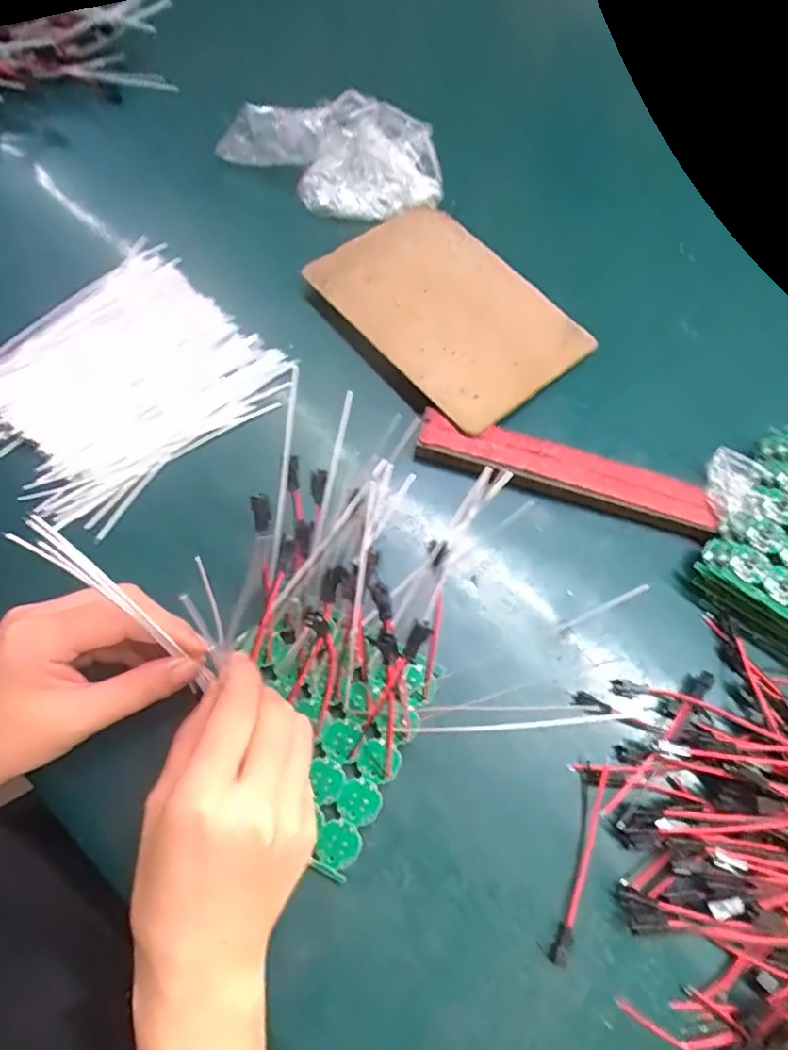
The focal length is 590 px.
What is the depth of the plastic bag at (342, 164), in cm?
43.7
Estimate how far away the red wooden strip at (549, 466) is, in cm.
37.4
